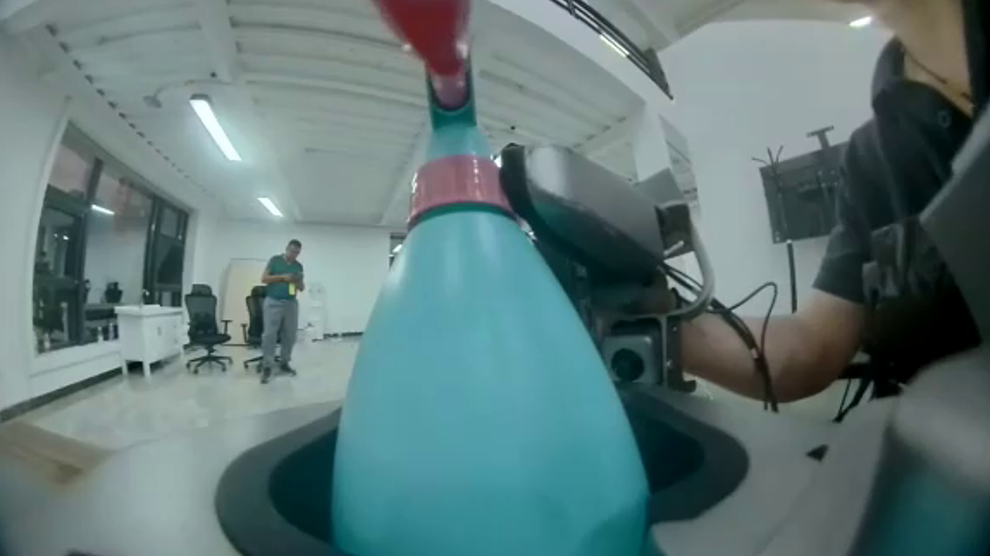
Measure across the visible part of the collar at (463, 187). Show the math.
Real span ≈ 2.6 cm
Opposite edges: (412, 193), (499, 184)
Apparent span = √((499 - 412)² + (193 - 184)²) = 87 px
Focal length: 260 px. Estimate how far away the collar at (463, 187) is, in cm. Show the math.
Depth = focal length · real span / apparent span = 260 · 2.6 / 87 = 7.8 cm
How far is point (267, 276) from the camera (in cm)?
212.0
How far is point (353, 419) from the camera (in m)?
0.05
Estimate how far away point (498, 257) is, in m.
0.06
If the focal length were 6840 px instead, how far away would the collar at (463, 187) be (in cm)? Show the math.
Depth = focal length · real span / apparent span = 6840 · 2.6 / 87 = 204.4 cm
